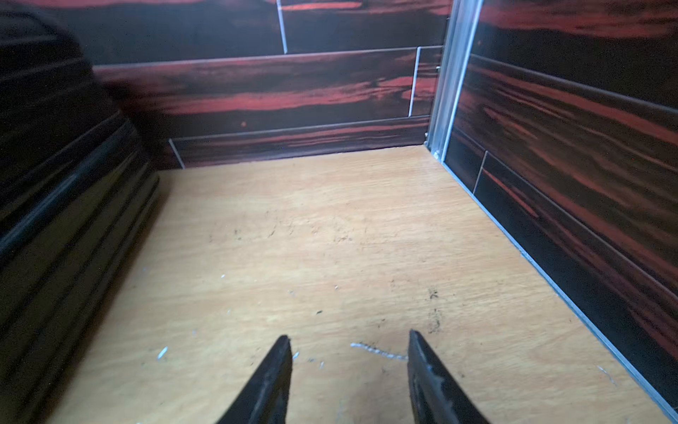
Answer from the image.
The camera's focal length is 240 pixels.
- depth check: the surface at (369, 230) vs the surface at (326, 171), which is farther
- the surface at (326, 171)
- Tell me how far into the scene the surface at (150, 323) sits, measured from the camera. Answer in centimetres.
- ~21.8 cm
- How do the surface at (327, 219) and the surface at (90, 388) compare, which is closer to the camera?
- the surface at (90, 388)
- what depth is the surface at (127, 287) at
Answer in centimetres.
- ~24.7 cm
